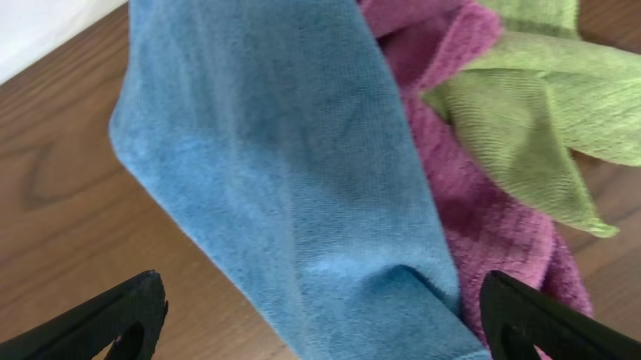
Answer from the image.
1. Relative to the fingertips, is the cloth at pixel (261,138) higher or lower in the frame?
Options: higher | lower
higher
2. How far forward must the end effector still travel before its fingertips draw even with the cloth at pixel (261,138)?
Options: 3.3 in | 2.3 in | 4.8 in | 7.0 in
3.3 in
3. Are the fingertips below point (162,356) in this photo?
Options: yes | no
no
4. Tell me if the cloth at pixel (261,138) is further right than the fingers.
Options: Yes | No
No
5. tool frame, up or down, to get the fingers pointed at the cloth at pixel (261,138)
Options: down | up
up
